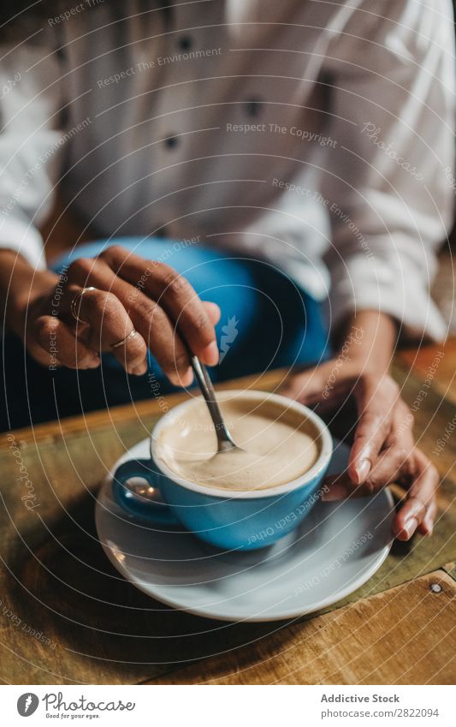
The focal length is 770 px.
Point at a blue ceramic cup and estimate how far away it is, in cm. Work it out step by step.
Pixel: (220, 503)
Edge pixels: (114, 497), (321, 481)
Span in the image = √((321 - 114)² + (497 - 481)²) = 208 px
Actual span ≈ 10.8 cm
Distance from the camera = focal length · actual span / span in the image = 770 · 10.8 / 208 = 40.0 cm
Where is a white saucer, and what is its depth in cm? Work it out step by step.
Pixel: (251, 575)
Edge pixels: (110, 559), (387, 551)
Span in the image = √((387 - 110)² + (559 - 551)²) = 277 px
Actual span ≈ 14.5 cm
Distance from the camera = focal length · actual span / span in the image = 770 · 14.5 / 277 = 40.3 cm
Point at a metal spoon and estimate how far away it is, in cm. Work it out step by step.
Pixel: (213, 407)
Edge pixels: (194, 356), (228, 450)
Span in the image = √((228 - 194)² + (450 - 356)²) = 100 px
Actual span ≈ 5.8 cm
Distance from the camera = focal length · actual span / span in the image = 770 · 5.8 / 100 = 44.7 cm
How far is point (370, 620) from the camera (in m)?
0.386
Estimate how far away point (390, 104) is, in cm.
62.4
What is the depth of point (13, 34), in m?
0.528
